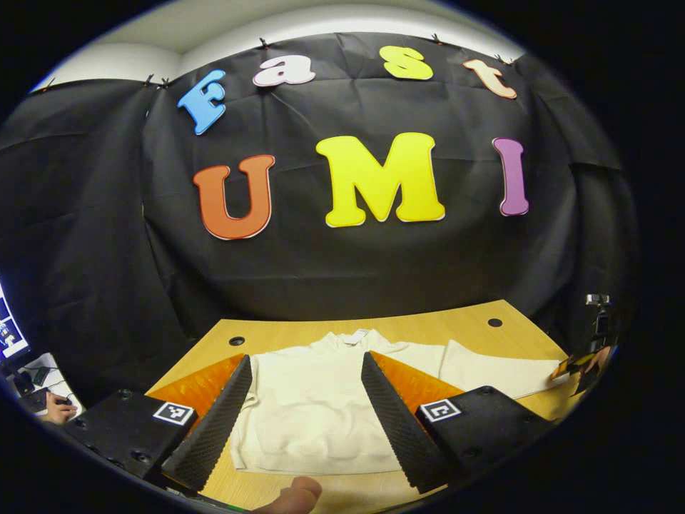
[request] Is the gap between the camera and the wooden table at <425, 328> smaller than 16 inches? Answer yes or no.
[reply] No.
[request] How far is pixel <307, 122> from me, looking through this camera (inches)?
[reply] 21.9 inches.
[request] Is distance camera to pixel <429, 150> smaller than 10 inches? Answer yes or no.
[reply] No.
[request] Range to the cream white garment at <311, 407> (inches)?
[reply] 13.5 inches.
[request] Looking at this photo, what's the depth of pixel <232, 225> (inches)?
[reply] 25.2 inches.
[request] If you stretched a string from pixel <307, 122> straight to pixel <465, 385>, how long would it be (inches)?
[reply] 34.1 inches.
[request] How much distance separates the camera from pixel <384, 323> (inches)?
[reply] 26.3 inches.
